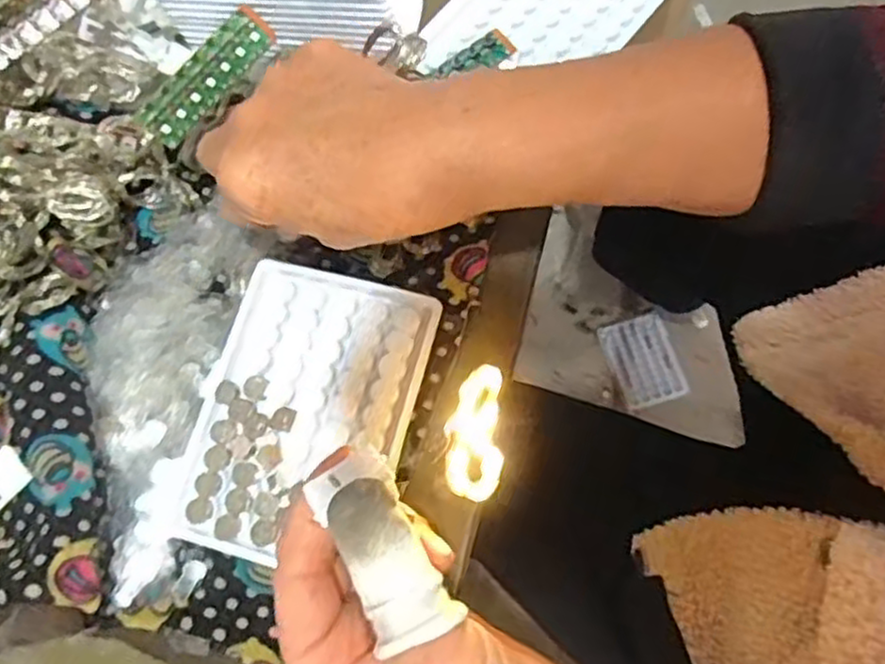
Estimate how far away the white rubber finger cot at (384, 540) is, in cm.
22.7
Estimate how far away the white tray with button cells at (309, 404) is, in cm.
33.1
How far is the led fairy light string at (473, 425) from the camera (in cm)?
27.6
